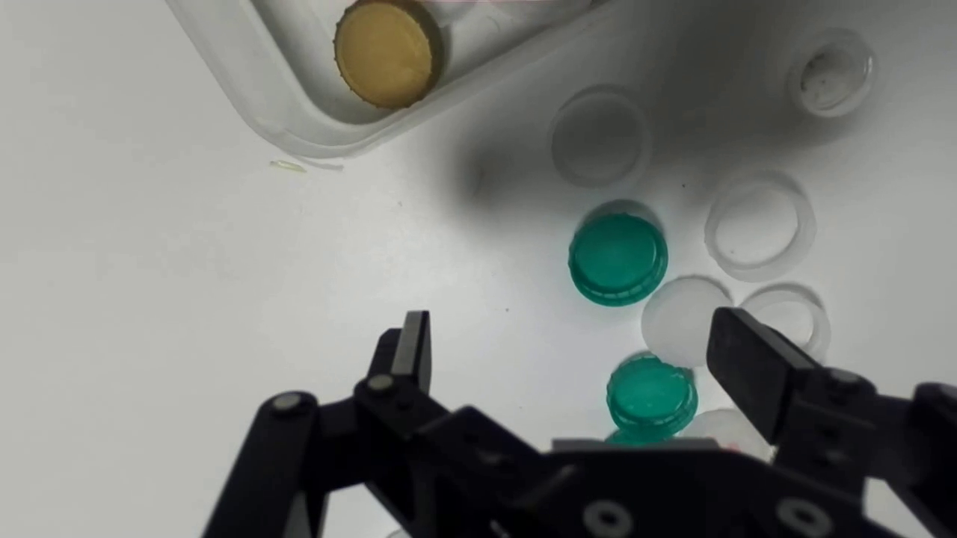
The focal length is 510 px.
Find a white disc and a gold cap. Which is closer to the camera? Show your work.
White disc: at (682, 321), depth ~ 22.8 cm
Gold cap: at (383, 54), depth ~ 18.1 cm
Depths: 18.1 < 22.8
Closer to the camera: gold cap
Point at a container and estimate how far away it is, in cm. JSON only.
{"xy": [258, 83], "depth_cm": 17.7}
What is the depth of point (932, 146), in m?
0.200
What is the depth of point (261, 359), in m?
0.249
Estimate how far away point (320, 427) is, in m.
0.107
